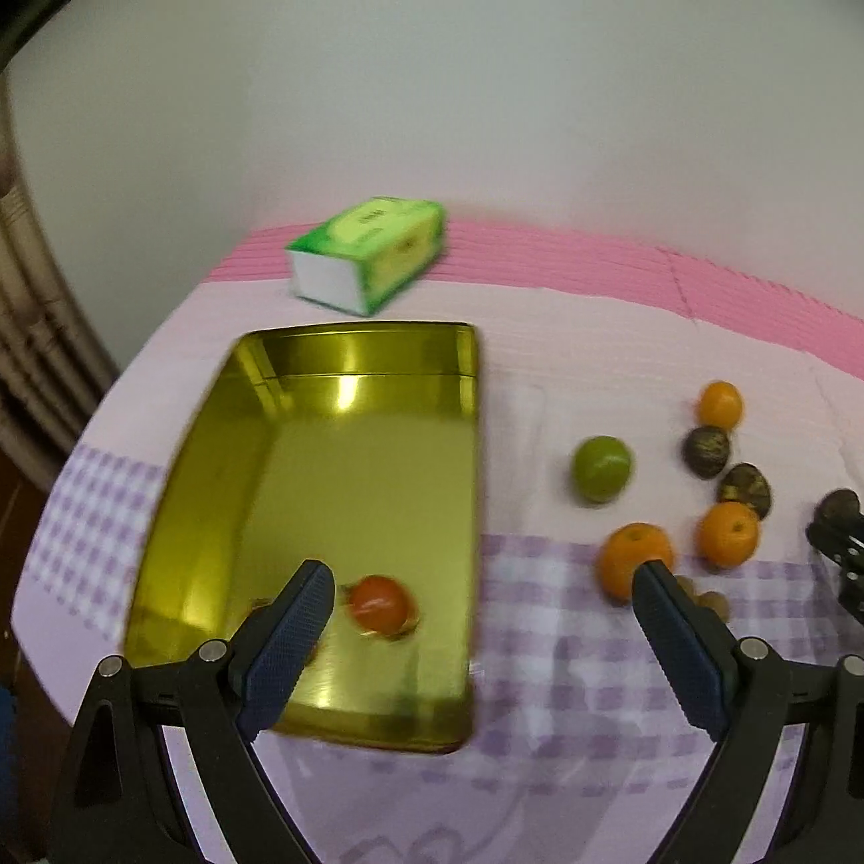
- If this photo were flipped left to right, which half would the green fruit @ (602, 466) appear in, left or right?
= left
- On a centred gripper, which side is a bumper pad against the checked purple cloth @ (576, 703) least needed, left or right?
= left
